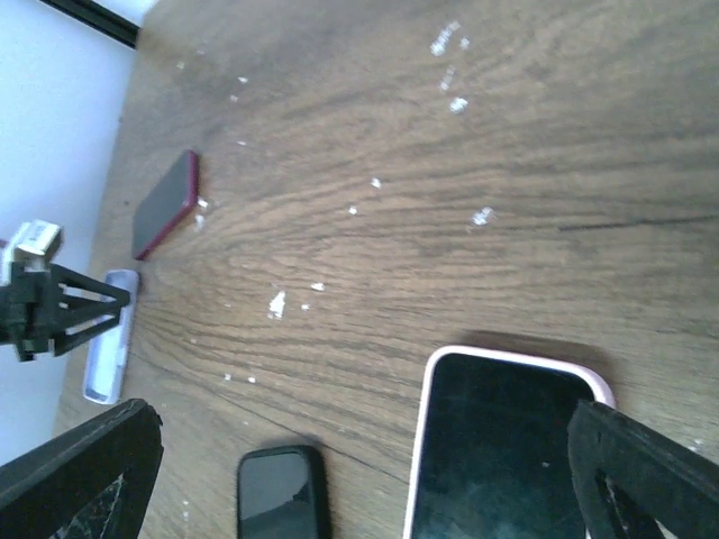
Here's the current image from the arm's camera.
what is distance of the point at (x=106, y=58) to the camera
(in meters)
0.733
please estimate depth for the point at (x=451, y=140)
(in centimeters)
23.1
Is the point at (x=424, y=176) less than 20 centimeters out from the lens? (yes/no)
No.
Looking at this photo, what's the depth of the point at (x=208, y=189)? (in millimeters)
422
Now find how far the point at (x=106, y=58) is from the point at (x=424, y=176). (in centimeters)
74.2
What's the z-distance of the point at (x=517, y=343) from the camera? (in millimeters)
187
